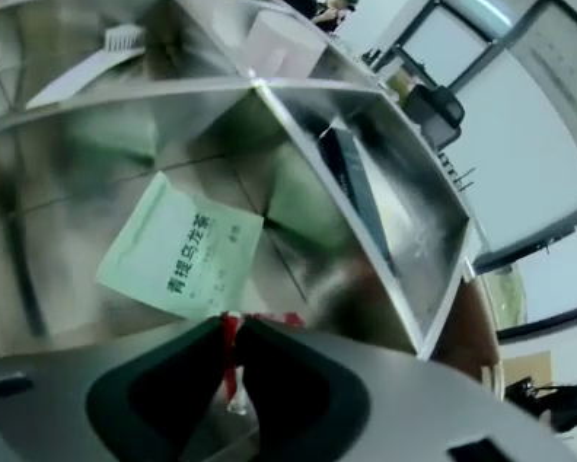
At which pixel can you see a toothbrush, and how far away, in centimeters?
[82,73], 11.0 centimeters

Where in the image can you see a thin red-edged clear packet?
(230,337)

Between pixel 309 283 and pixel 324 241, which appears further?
pixel 309 283

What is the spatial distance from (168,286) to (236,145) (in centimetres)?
11.2

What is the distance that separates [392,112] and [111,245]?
32.6cm

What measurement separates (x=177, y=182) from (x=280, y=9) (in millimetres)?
334

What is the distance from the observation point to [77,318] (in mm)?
87

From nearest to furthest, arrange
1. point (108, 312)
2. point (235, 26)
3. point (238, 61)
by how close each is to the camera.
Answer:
point (108, 312) < point (238, 61) < point (235, 26)

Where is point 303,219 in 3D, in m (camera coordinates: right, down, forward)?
(0.010, -0.007, 0.142)

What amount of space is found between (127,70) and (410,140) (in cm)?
34.5

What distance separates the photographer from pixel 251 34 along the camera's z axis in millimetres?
166

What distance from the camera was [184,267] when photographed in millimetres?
128

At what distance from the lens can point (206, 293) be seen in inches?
5.16

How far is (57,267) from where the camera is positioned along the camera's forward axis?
87 mm

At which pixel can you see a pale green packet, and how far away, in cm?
[181, 247], 13.1 cm

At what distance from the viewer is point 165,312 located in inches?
4.56

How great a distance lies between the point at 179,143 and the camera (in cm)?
13.1

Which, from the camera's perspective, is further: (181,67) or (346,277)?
(181,67)

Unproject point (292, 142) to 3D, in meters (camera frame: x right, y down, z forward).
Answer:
(0.003, -0.051, 0.122)

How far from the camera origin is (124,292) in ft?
0.346
